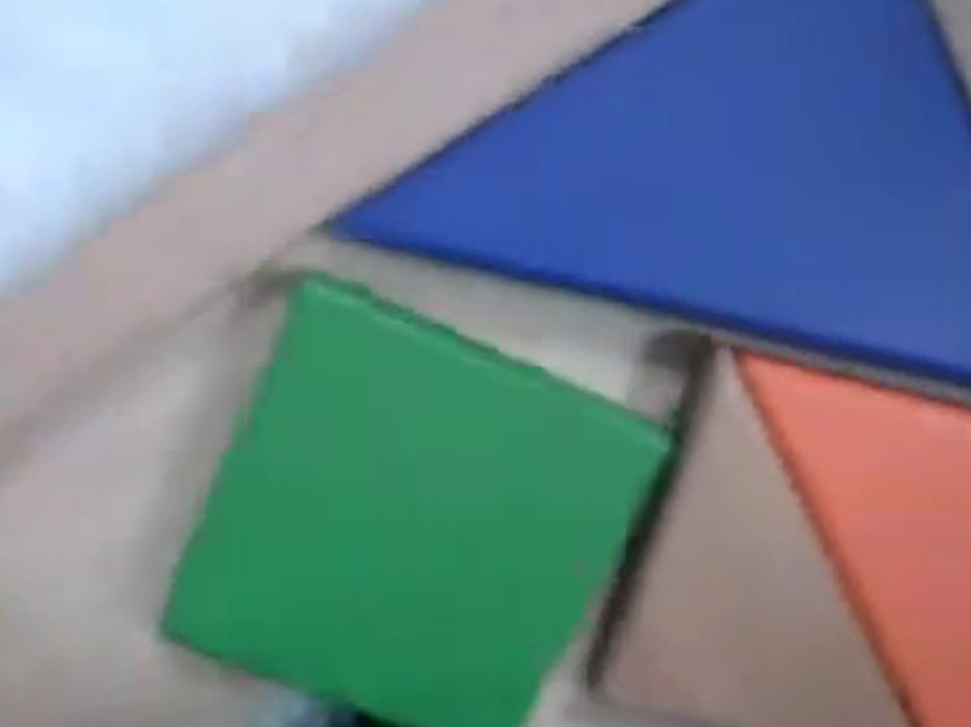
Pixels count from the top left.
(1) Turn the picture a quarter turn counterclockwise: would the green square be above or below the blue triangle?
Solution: below
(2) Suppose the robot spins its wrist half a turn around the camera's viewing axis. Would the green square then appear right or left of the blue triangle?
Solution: right
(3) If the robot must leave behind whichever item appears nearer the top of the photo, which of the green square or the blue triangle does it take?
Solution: the green square
